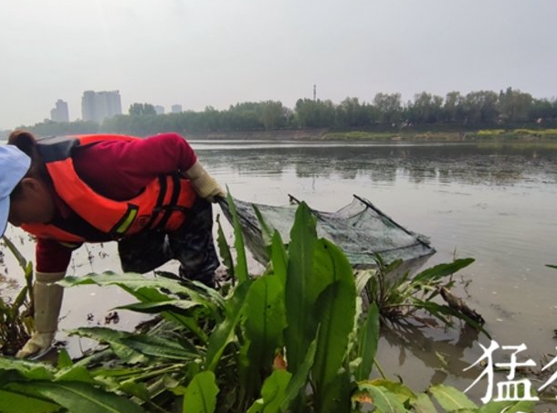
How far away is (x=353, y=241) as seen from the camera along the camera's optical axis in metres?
3.50

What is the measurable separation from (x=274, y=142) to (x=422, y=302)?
40.5m

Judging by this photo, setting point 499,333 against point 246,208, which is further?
point 246,208

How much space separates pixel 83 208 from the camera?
1.80 meters

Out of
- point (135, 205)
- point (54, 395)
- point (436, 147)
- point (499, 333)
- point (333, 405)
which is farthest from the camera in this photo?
point (436, 147)

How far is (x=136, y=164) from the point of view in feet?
6.45

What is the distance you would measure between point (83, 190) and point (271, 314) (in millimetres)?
1181

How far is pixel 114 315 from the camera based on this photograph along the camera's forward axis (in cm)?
264

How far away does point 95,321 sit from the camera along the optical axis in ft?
8.35

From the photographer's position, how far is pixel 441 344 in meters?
2.24

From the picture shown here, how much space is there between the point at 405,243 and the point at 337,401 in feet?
9.35

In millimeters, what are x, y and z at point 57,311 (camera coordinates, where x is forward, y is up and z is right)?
(2059, -554, -1179)

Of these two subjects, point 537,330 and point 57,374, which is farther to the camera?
point 537,330

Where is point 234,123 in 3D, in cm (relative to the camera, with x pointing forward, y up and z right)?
(6303, 1375, -736)

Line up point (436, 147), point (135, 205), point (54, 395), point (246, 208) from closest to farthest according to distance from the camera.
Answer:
1. point (54, 395)
2. point (135, 205)
3. point (246, 208)
4. point (436, 147)

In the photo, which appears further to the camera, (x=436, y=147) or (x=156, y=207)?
(x=436, y=147)

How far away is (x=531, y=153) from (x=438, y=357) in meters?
20.3

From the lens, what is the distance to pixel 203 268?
8.19 ft

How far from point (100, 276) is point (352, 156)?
17796 millimetres

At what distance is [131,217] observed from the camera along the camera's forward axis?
6.58 ft

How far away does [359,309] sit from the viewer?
1.41 m

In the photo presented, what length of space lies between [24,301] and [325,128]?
57.8m

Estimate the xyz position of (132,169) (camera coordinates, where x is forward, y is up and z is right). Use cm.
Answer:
(196, 19, -75)
